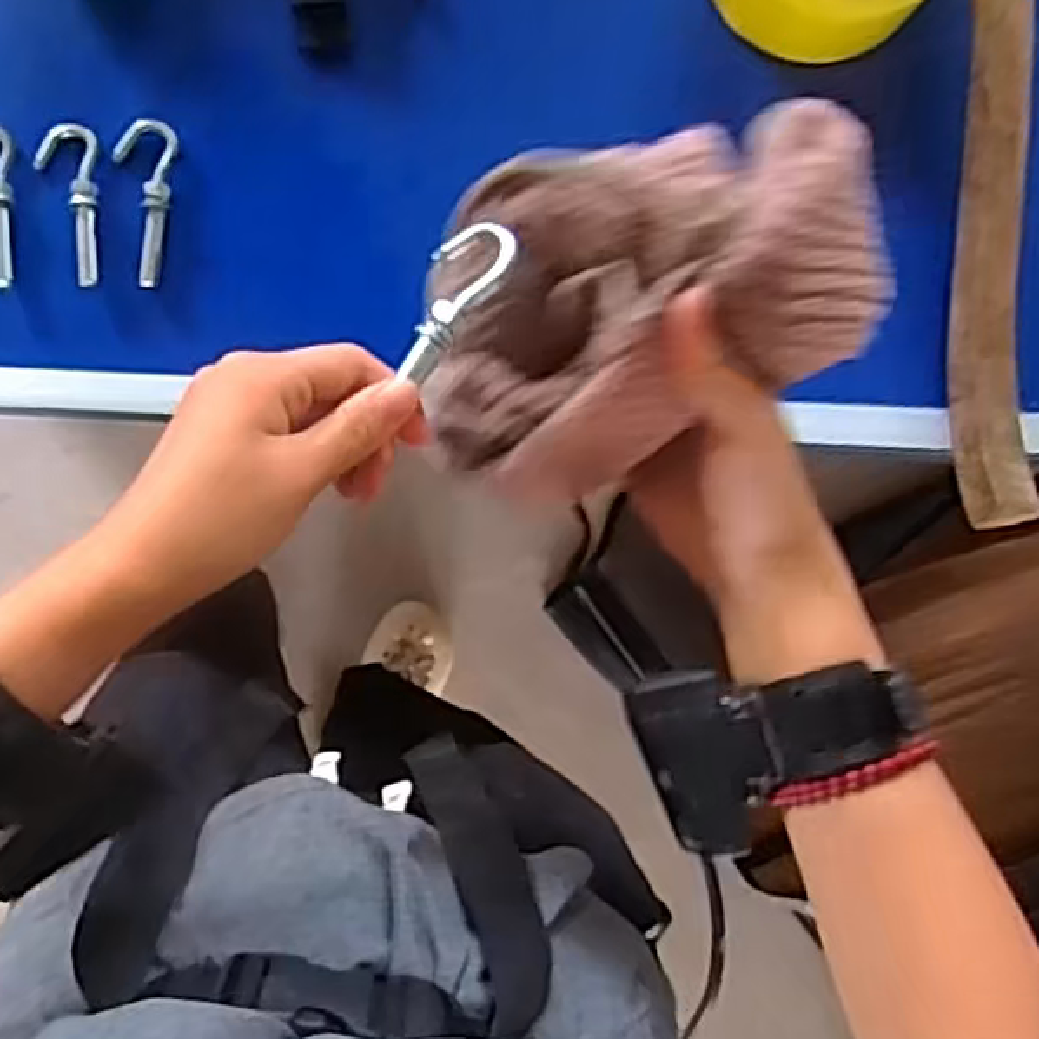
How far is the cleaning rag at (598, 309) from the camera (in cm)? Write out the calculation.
Edge pixels: (469, 309), (890, 309)
True size ≈ 14.9 cm
Size in the image = 890 - 469 = 421 px
Focal length ≈ 1100 px
Distance from the camera = focal length × true size / size in the image = 1100 × 14.9 / 421 = 38.9 cm
